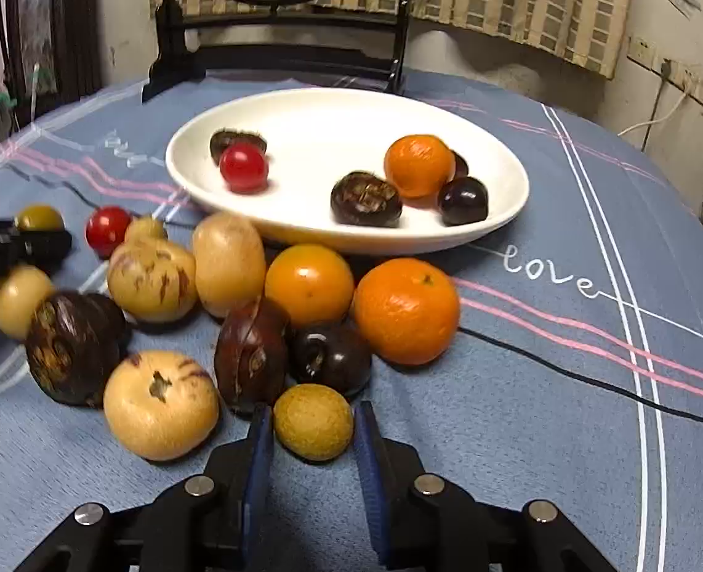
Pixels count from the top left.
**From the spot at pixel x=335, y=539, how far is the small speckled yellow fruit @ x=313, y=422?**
4.0cm

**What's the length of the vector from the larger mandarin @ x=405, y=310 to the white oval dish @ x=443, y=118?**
25.4cm

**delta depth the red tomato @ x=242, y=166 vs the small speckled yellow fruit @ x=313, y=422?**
10.6cm

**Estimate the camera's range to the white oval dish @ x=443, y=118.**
32.2cm

